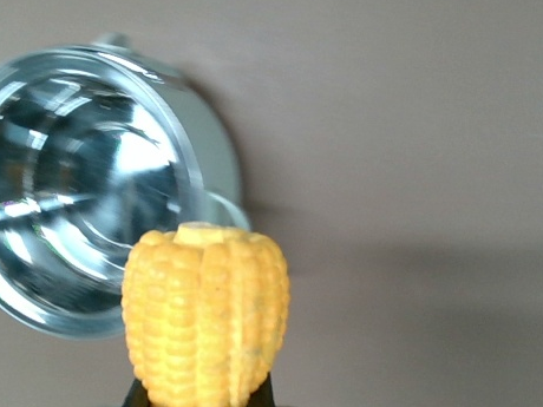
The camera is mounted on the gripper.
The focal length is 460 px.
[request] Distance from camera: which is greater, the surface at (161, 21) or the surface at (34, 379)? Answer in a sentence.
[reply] I'd go with the surface at (34, 379).
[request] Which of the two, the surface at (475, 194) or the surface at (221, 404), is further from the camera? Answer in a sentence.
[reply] The surface at (475, 194) is deeper.
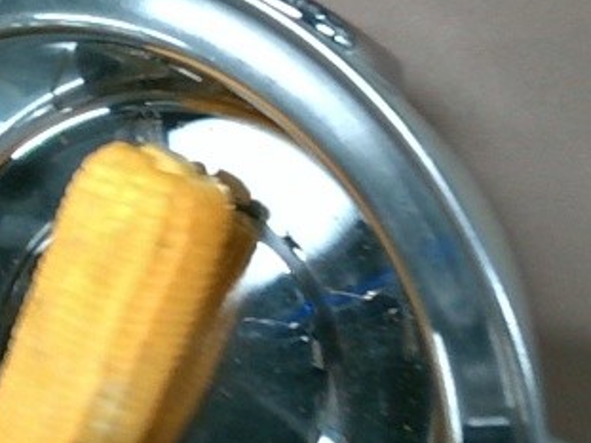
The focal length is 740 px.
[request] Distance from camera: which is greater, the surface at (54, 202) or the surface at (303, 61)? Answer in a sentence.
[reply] I'd go with the surface at (54, 202).
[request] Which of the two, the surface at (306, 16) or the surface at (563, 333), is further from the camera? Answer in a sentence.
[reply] The surface at (563, 333) is deeper.
